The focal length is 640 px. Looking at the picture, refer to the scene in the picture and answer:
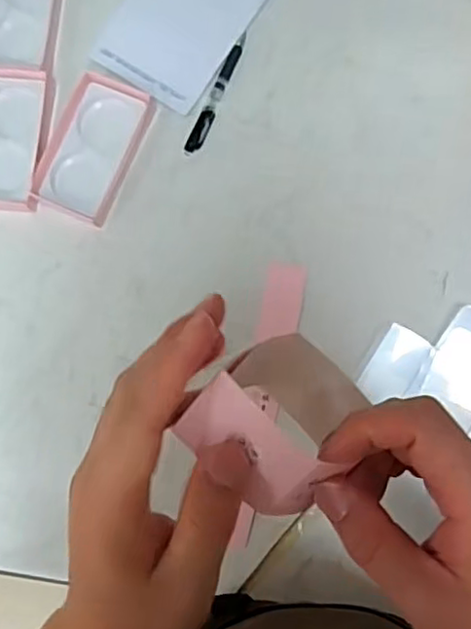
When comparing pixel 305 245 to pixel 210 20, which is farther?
pixel 210 20

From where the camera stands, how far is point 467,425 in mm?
610

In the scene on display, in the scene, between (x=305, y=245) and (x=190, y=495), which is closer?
(x=190, y=495)

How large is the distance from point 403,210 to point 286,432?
0.472 m

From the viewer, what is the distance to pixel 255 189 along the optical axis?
690 mm

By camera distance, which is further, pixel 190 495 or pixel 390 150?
pixel 390 150

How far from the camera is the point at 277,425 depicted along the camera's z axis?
256mm

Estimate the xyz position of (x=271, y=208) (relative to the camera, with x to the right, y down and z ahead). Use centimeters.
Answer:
(3.8, -10.7, 68.2)

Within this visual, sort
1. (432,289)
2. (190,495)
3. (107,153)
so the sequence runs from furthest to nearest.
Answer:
1. (107,153)
2. (432,289)
3. (190,495)

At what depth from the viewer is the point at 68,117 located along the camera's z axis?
0.718 metres

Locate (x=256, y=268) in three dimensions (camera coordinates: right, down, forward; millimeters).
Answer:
(21, -45, 651)

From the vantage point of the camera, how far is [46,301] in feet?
2.218

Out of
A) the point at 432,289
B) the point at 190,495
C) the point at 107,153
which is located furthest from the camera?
the point at 107,153

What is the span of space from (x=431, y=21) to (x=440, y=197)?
0.632 ft

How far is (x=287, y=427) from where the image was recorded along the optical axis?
0.257 meters

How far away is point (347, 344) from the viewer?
64.1cm

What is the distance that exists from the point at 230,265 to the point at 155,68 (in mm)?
234

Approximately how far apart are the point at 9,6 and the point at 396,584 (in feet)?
2.428

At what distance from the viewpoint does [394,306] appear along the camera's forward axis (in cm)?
64.7

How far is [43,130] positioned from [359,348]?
404 mm

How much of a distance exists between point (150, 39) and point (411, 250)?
361mm

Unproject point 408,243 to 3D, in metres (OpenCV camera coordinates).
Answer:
(0.177, -0.071, 0.664)

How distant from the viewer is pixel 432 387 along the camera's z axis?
2.015 feet
